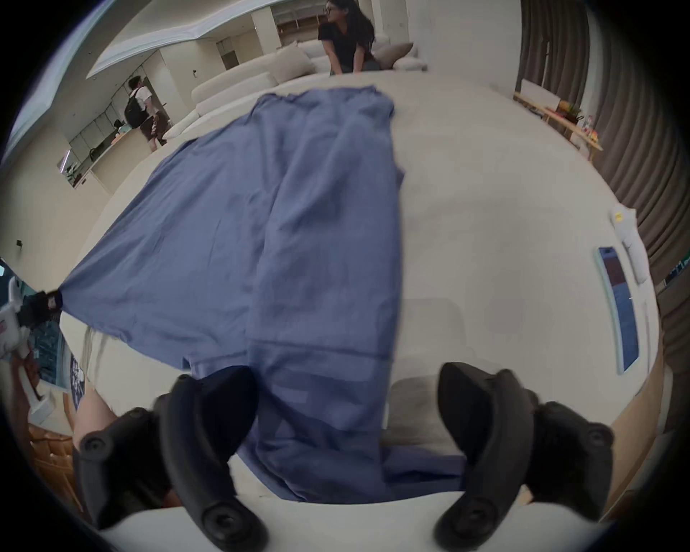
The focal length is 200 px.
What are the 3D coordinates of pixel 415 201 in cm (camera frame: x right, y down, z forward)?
(6.0, -6.3, 15.9)

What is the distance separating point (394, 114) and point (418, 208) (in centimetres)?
21.3

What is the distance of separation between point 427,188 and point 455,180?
0.035 meters

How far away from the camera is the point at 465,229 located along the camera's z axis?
0.139 meters

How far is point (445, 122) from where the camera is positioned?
22.2 cm

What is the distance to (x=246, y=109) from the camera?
17.06 inches

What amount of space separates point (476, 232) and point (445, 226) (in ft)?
0.086

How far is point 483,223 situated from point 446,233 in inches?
1.50

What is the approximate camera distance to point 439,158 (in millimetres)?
181

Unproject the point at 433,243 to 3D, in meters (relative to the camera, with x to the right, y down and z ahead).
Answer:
(0.065, -0.024, 0.140)

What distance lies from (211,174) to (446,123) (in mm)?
364

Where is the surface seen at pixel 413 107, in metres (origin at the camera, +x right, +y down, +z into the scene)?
(0.117, -0.287, 0.257)

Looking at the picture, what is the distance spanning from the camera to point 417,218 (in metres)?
0.152

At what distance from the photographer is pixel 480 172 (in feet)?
0.544

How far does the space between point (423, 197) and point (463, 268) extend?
0.072m

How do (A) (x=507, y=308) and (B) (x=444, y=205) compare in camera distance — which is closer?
(A) (x=507, y=308)

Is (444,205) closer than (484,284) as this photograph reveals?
No

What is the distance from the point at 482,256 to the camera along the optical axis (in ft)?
0.420

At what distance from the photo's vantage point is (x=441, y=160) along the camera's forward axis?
0.586 feet

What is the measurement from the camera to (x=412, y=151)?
19.1 centimetres
